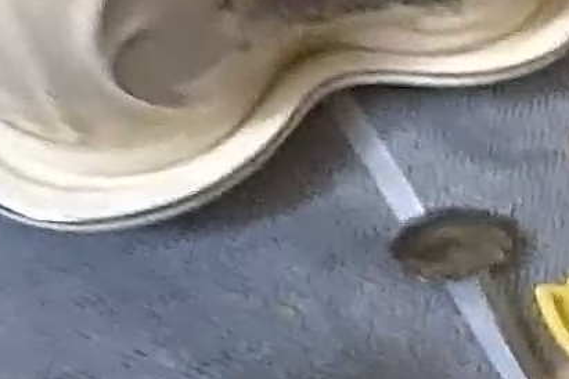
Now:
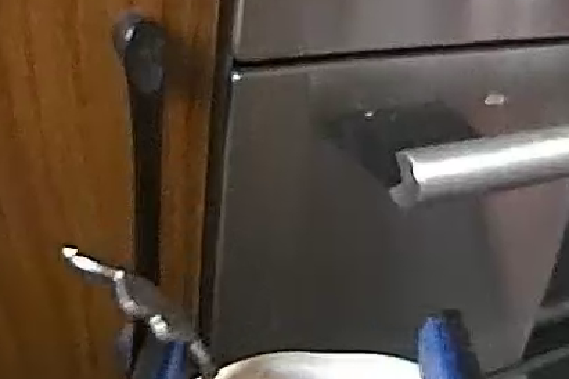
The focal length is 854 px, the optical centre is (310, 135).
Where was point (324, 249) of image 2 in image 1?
out of view
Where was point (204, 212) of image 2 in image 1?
out of view
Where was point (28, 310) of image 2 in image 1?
out of view
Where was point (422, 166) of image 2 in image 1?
out of view
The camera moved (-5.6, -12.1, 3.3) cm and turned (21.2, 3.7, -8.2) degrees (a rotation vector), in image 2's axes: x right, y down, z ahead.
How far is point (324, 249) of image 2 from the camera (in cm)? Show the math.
In image 1: out of view, so can't triangulate
Depth by eye ~ 35.8 cm
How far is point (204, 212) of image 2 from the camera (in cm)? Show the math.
In image 1: out of view, so can't triangulate
Depth by eye ~ 32.4 cm
